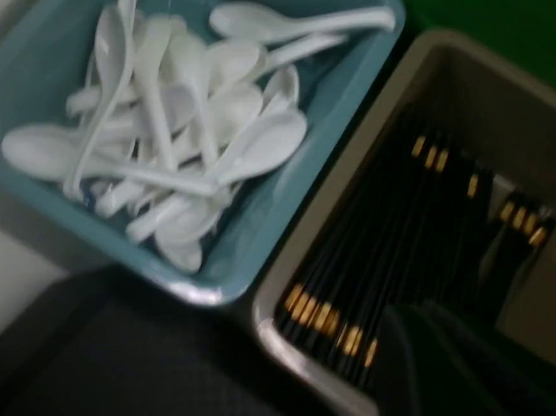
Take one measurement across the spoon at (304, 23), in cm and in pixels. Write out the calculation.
Real span ≈ 15.3 cm
Opposite edges: (209, 20), (393, 27)
Span in pixels = √((393 - 209)² + (27 - 20)²) = 184 px
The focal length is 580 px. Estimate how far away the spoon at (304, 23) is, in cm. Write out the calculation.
Depth = focal length · real span / span in pixels = 580 · 15.3 / 184 = 48.2 cm
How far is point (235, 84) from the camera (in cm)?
45.6
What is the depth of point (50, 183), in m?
0.424
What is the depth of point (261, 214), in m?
0.403
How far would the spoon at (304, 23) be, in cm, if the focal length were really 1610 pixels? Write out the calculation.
Depth = focal length · real span / span in pixels = 1610 · 15.3 / 184 = 133.9 cm
